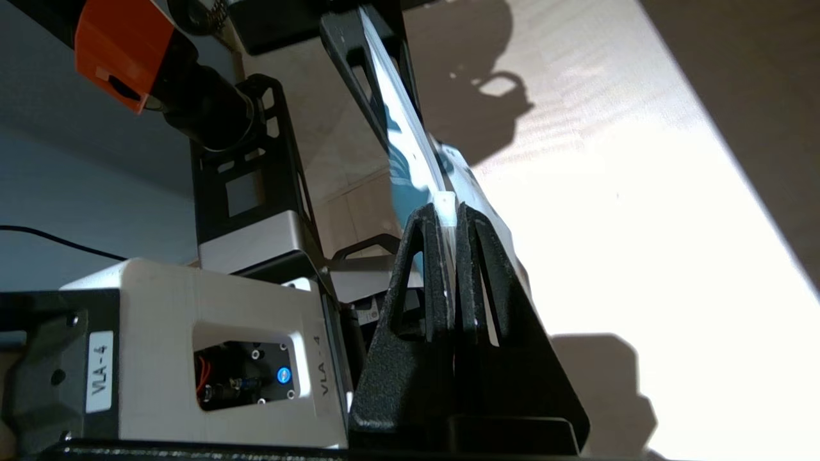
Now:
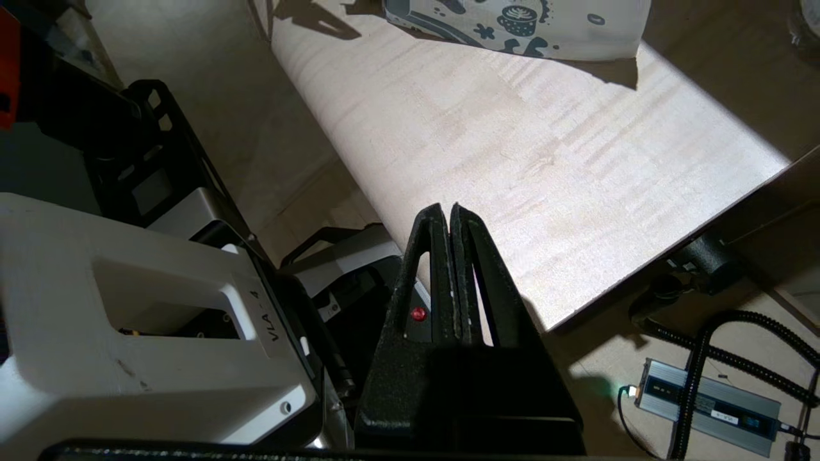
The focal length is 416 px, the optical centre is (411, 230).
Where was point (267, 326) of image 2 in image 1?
[321, 378]
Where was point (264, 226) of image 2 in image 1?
[325, 201]
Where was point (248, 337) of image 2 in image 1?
[303, 392]
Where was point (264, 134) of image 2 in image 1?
[350, 110]
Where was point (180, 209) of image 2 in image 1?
[267, 226]
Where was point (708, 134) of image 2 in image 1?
out of view
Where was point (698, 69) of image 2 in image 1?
out of view
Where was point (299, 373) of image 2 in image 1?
[339, 430]
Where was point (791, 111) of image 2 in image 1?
out of view
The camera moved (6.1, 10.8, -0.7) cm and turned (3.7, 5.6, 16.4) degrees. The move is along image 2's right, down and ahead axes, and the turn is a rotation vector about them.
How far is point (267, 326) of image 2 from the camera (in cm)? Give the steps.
In image 1: (321, 378)
Lens distortion: small
Corrected for the turn = (321, 378) rotated by (-3.7, -5.6, -16.4) degrees = (327, 439)
Shift in y = 439 - 326 = 113 px
Pixels from centre = 439 - 230 = 209 px
Depth = (focal length * move down - pixels from centre * move ahead) / shift = (416 * 10.8 - 209 * (-0.7)) / 113 = (4492.8 - (-146.3)) / 113 = 4639.1 / 113 = 41.1 cm
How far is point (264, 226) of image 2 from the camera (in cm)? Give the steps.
In image 1: (325, 201)
Lens distortion: small
Corrected for the turn = (325, 201) rotated by (-3.7, -5.6, -16.4) degrees = (281, 259)
Shift in y = 259 - 226 = 33 px
Pixels from centre = 259 - 230 = 29 px
Depth = (focal length * move down - pixels from centre * move ahead) / shift = (416 * 10.8 - 29 * (-0.7)) / 33 = (4492.8 - (-20.3)) / 33 = 4513.1 / 33 = 136.8 cm
